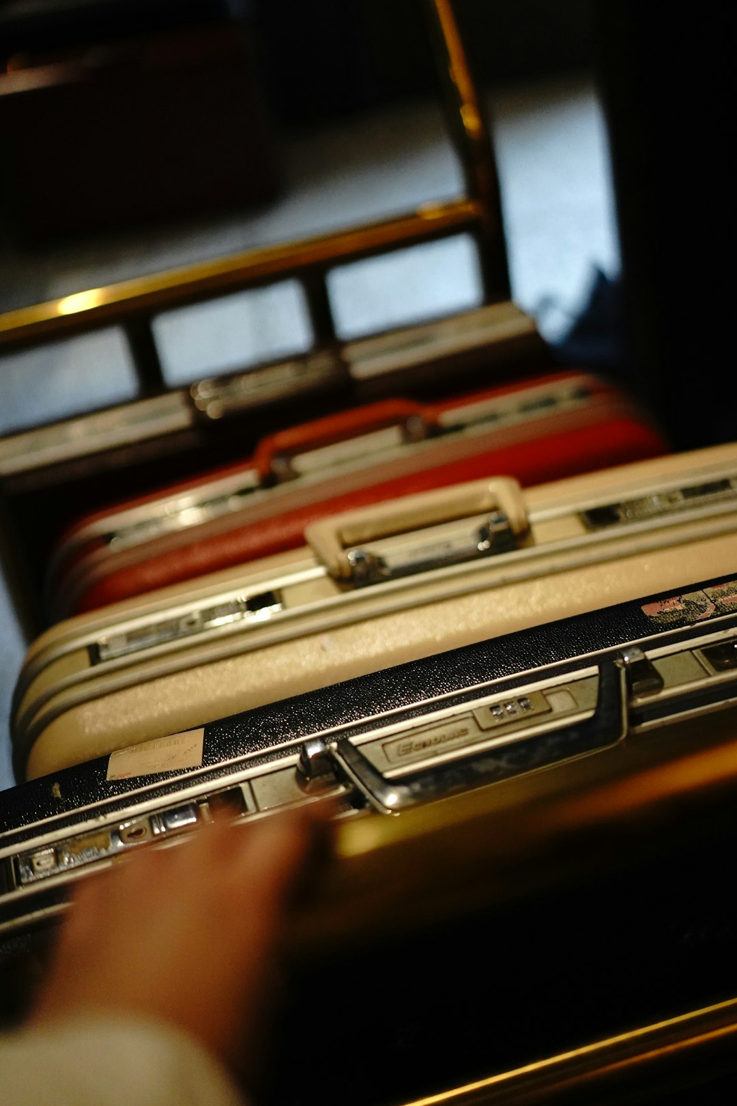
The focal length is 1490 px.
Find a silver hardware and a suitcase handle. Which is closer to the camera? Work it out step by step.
Silver hardware: pixel (187, 625), depth ≈ 80.2 cm
Suitcase handle: pixel (476, 764), depth ≈ 66.6 cm
Compare the depths: 66.6 < 80.2
Answer: suitcase handle
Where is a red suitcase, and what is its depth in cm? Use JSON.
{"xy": [344, 481], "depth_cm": 96.1}
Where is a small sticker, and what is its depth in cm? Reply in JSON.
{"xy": [157, 756], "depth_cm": 72.6}
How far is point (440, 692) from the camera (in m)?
0.72
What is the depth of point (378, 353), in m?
1.11
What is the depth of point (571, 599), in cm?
78.1
